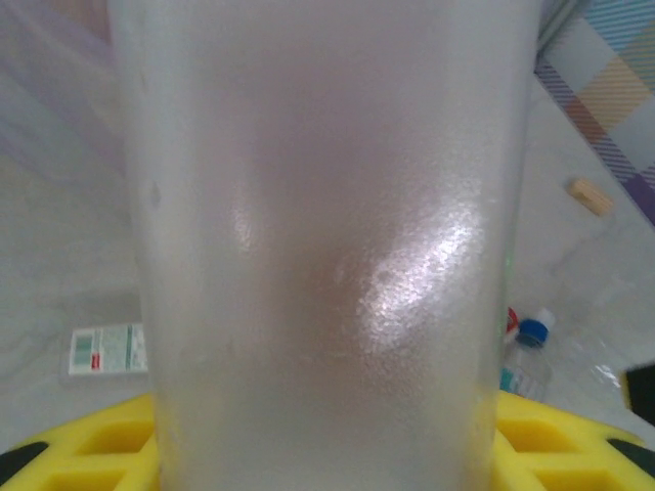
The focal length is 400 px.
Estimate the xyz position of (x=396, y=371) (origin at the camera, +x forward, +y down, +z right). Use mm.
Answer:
(51, 16, 10)

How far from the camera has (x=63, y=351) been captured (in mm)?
389

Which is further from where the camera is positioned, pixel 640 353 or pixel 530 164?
pixel 530 164

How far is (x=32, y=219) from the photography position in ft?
1.436

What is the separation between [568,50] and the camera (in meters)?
0.704

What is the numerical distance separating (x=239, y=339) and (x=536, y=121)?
2.393ft

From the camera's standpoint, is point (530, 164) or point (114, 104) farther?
point (530, 164)

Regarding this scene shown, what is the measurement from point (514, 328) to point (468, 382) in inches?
18.52

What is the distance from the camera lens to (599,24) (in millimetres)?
648

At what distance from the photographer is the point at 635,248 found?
0.570 m

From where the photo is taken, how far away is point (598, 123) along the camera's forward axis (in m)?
0.696

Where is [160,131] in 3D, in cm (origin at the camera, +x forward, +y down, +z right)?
(5.1, -1.5, -2.1)

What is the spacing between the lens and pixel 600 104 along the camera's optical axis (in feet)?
2.244

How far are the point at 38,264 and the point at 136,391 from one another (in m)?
0.174

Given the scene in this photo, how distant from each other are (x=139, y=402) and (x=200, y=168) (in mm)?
44

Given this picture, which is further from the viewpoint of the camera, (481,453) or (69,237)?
(69,237)

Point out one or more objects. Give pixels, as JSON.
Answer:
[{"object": "clear bottle", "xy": [328, 256]}]

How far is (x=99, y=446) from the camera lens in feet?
0.202
